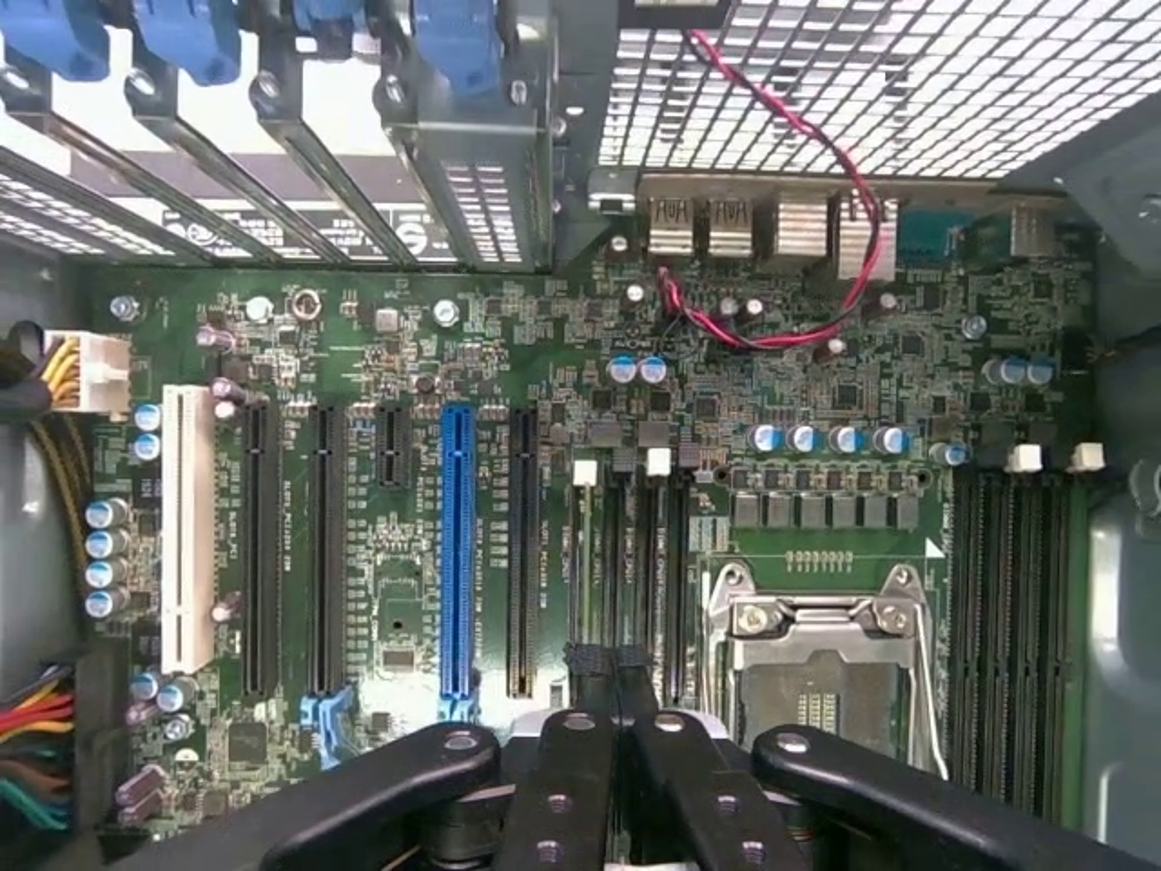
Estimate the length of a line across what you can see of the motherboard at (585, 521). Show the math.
Actual size ~ 31.3 cm
Endpoints: (100, 531), (1082, 511)
Size in pixels = sqrt((1082 - 100)**2 + (531 - 511)**2) = 982 px
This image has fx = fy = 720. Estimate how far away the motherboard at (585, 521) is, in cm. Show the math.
Distance = focal length * actual size / size in pixels = 720 * 31.3 / 982 = 22.9 cm
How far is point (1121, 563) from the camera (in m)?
0.227
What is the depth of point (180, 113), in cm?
12.0
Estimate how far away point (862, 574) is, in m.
0.231
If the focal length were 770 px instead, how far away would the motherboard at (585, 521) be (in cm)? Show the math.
Distance = focal length * actual size / size in pixels = 770 * 31.3 / 982 = 24.5 cm
